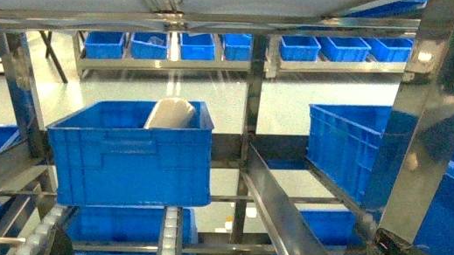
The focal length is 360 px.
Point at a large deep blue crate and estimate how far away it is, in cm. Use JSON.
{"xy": [112, 161], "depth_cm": 68.0}
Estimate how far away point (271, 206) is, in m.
0.758
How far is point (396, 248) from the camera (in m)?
0.088
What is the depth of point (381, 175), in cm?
31.1
